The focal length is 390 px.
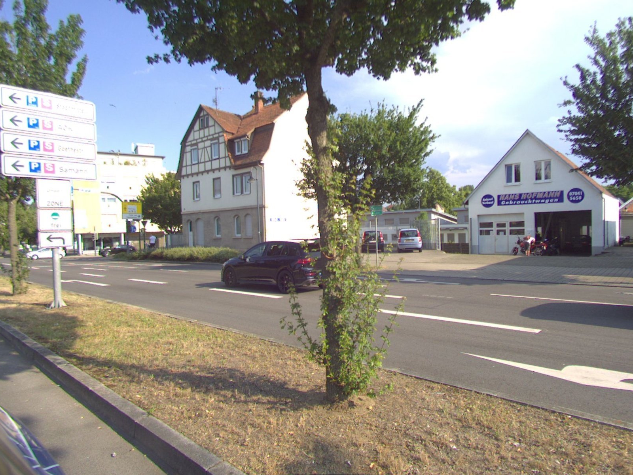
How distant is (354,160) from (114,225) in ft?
167

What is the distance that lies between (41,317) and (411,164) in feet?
45.5

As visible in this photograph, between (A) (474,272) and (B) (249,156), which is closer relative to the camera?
(A) (474,272)

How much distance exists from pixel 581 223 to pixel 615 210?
3.65 m

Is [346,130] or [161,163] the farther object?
[161,163]

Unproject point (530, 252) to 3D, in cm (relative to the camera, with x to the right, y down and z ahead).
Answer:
(1326, 90, 2393)

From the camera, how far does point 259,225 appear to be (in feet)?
90.7

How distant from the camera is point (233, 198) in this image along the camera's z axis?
29804 millimetres

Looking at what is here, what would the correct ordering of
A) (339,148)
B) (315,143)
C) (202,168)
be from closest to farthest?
1. (339,148)
2. (315,143)
3. (202,168)

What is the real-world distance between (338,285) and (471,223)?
68.0 feet

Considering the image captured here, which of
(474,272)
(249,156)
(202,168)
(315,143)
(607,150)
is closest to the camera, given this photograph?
(315,143)

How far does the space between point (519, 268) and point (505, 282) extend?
392cm

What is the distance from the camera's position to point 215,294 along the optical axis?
443 inches

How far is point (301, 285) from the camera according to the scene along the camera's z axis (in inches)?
407

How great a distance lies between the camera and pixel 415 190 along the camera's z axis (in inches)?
683

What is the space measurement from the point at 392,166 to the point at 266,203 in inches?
490

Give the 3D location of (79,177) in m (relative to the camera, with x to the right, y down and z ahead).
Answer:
(-5.13, -1.26, 8.76)

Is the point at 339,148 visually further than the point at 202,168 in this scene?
No

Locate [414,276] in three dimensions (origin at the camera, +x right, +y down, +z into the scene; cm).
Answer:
(381, 146, 1521)

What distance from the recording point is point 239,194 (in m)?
29.4

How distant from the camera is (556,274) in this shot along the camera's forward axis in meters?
13.4

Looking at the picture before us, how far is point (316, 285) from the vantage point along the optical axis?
10.00 metres

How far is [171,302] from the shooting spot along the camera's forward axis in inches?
384
